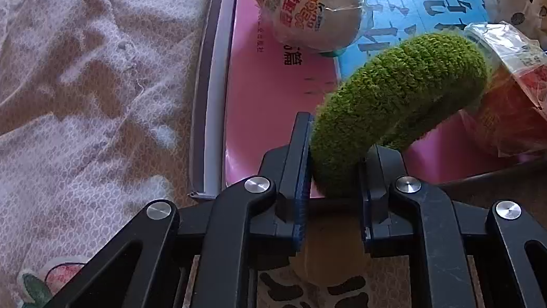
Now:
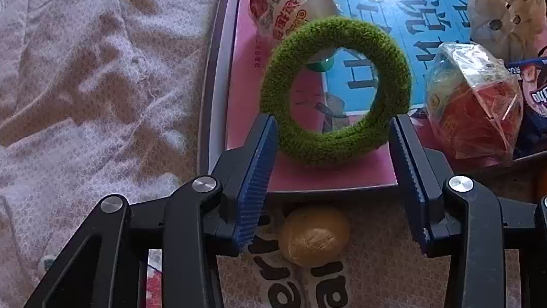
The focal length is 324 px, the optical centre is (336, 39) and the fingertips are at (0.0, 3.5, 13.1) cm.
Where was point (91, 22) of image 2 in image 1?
[75, 5]
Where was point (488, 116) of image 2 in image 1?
[534, 106]
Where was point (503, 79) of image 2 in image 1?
[543, 62]
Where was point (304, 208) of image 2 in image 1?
[322, 219]
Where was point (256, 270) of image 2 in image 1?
[264, 290]
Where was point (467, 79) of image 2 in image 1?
[506, 63]
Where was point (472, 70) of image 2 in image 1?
[509, 53]
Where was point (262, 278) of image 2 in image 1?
[271, 300]
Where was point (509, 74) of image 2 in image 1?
out of view
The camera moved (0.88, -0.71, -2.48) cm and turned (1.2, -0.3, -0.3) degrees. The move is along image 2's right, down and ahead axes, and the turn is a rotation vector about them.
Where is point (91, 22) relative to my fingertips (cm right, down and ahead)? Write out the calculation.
In image 1: (75, 5)
Lens distortion: too large to triangulate
Estimated depth: about 19.2 cm
Right of the camera: about -18.4 cm
Down from the camera: about -1.3 cm
From the fingertips = (right, down, depth) - fingertips = (-18.4, -1.3, 19.2) - (0.0, 3.5, 13.1) = (-18.4, -4.8, 6.1) cm
If I closed now, would that point be between the fingertips? no
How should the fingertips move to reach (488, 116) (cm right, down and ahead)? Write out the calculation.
In image 1: (534, 106)
Lens distortion: too large to triangulate
Estimated depth: about 13.1 cm
Right of the camera: about 6.8 cm
Down from the camera: about 3.5 cm
From the fingertips = (right, down, depth) - fingertips = (6.8, 3.5, 13.1) - (0.0, 3.5, 13.1) = (6.8, 0.0, 0.0) cm
If I closed now, would that point be between the fingertips? no
